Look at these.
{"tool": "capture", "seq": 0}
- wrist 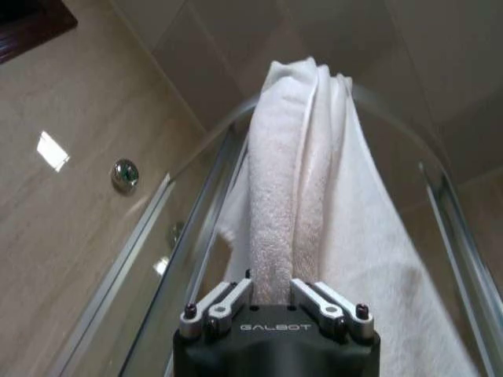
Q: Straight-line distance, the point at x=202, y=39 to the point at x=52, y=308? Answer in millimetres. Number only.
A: 874
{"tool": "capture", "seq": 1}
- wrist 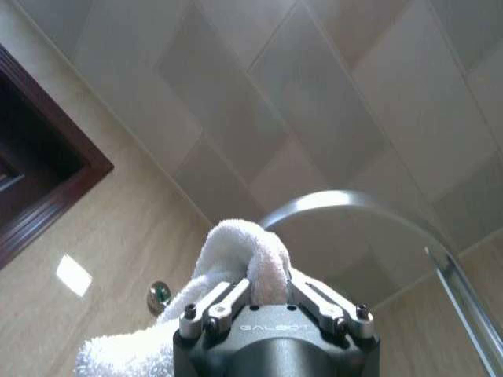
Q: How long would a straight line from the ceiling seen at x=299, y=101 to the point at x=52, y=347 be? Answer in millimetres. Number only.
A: 995
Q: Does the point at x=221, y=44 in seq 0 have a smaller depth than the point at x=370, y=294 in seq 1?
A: Yes
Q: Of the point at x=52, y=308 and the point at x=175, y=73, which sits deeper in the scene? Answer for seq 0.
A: point at x=175, y=73
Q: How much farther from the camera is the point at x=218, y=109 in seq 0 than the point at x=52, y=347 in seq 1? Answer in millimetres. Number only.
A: 554
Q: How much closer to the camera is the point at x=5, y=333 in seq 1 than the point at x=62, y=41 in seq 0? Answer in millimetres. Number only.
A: 256
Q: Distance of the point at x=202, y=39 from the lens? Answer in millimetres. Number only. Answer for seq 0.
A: 1065
